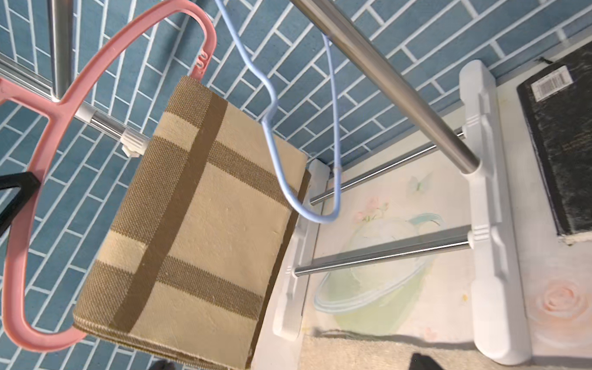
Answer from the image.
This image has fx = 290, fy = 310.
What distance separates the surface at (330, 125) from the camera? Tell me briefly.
It's roughly 664 mm from the lens.
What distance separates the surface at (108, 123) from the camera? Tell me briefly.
It's roughly 460 mm from the lens.
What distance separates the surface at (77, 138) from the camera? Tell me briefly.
It's roughly 714 mm from the lens.
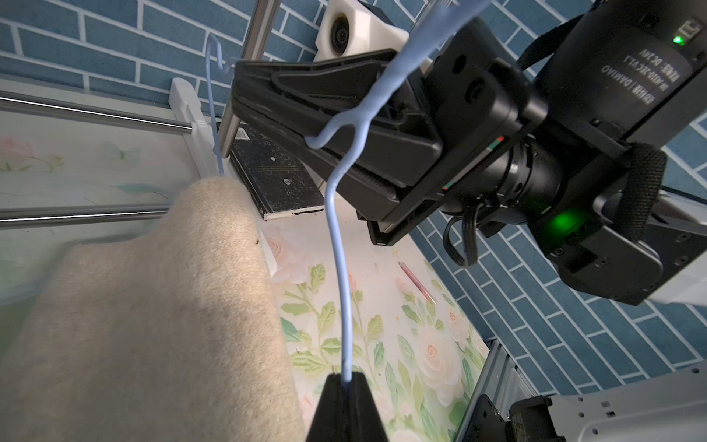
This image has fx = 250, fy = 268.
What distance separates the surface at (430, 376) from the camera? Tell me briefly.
It's roughly 457 mm from the lens.
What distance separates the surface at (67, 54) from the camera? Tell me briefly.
It's roughly 348 mm from the lens.
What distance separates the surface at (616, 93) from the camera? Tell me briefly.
It's roughly 113 mm from the lens.
